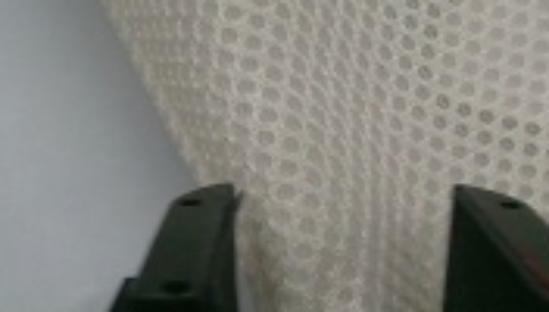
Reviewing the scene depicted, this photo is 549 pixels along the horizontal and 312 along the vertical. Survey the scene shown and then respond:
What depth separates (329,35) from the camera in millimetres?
139

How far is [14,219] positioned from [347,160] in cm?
7.2

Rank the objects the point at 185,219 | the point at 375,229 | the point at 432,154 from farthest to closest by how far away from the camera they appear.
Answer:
the point at 432,154
the point at 375,229
the point at 185,219

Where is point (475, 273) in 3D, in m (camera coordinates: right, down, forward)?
(0.027, 0.016, 0.088)

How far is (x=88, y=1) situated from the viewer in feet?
0.61

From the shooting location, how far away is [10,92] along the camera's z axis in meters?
0.17

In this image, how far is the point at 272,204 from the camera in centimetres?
10.9

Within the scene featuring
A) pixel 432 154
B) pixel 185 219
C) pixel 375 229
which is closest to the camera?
pixel 185 219

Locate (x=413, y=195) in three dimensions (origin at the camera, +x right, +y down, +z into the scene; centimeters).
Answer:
(2.6, 0.7, 12.7)

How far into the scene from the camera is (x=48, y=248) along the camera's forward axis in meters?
0.14

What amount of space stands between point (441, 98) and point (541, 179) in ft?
0.09

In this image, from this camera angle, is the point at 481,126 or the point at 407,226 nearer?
the point at 407,226

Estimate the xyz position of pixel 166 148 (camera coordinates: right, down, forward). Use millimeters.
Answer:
(-24, -2, 154)

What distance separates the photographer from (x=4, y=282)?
0.434 feet

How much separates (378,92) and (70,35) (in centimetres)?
8.4

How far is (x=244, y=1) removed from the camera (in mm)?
129

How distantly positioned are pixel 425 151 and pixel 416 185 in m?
0.01

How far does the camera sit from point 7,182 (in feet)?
0.48

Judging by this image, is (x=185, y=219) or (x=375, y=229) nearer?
(x=185, y=219)

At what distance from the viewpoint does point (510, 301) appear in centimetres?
7.8

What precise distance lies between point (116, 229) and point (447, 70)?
8.0 centimetres

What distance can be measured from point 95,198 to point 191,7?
0.05 m
